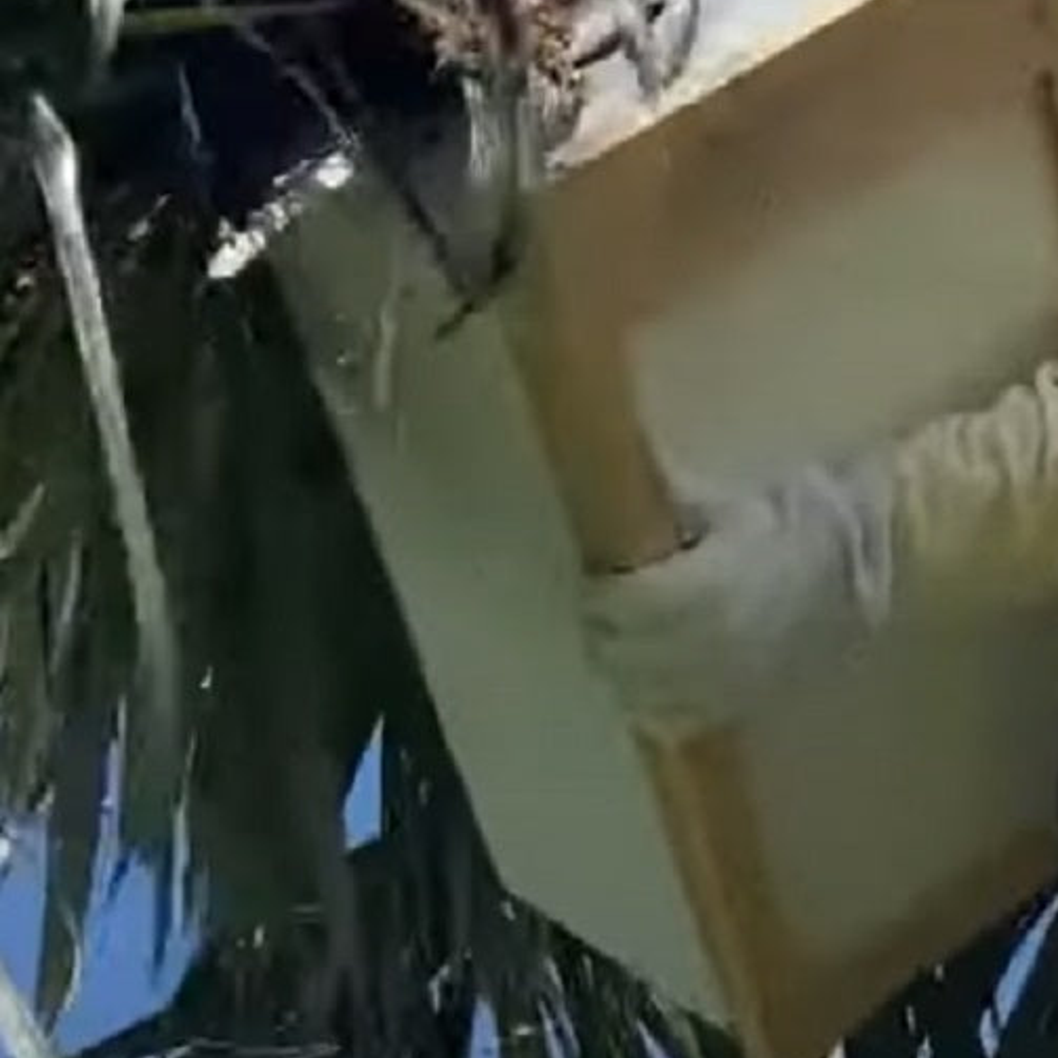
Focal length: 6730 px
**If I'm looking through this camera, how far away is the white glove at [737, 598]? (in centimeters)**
303.8 cm

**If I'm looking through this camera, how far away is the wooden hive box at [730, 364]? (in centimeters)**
306.9 cm

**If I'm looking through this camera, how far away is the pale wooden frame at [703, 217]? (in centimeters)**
300.7 cm

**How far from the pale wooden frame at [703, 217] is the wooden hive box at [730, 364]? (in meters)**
0.092 m

